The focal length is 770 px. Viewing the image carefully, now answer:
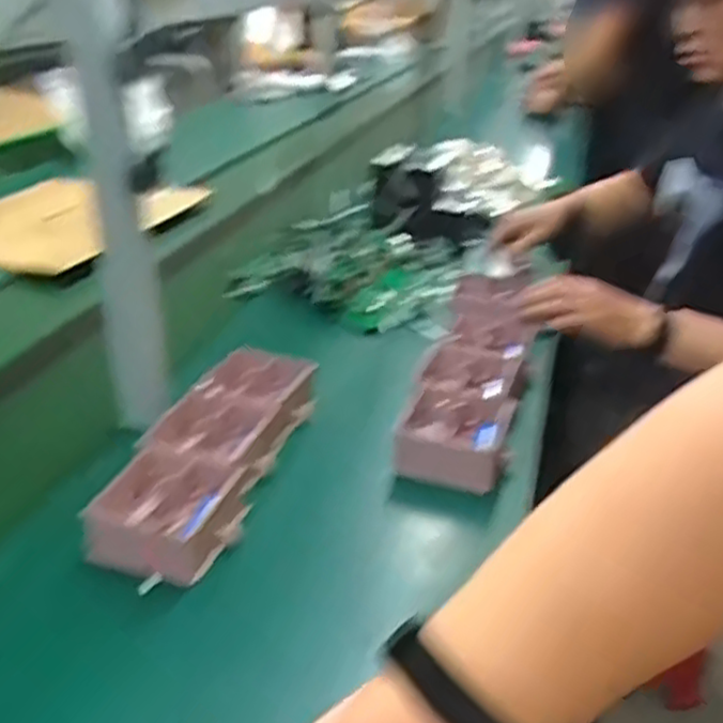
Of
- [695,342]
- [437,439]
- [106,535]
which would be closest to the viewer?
[106,535]

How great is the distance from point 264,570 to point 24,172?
4.302 feet

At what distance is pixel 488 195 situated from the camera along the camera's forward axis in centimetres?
148.9

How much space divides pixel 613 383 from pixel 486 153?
705mm

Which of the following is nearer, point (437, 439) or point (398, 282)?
point (437, 439)

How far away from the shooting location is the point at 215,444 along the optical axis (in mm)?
772

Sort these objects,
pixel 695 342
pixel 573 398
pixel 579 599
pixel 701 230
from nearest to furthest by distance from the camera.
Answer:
pixel 579 599
pixel 695 342
pixel 701 230
pixel 573 398

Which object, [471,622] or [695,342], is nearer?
[471,622]

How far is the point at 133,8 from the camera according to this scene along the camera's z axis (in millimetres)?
704

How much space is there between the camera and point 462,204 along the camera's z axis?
1.336 meters

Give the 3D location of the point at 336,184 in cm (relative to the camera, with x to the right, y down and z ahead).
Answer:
(-7.4, -52.2, 226.8)

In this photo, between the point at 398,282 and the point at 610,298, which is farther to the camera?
the point at 398,282

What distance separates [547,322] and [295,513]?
392 millimetres

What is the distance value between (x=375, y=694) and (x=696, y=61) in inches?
39.57

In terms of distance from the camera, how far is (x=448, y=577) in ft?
2.552

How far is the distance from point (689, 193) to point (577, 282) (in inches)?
11.71

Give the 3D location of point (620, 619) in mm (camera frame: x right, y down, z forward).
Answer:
(100, 100, 297)

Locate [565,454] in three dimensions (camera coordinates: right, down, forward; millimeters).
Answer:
(330, 150, 1246)

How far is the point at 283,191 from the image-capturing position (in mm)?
2314

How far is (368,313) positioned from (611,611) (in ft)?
2.707

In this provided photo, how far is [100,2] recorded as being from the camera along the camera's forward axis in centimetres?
64.5

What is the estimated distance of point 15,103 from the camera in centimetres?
176.5

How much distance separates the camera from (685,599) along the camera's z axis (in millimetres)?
296
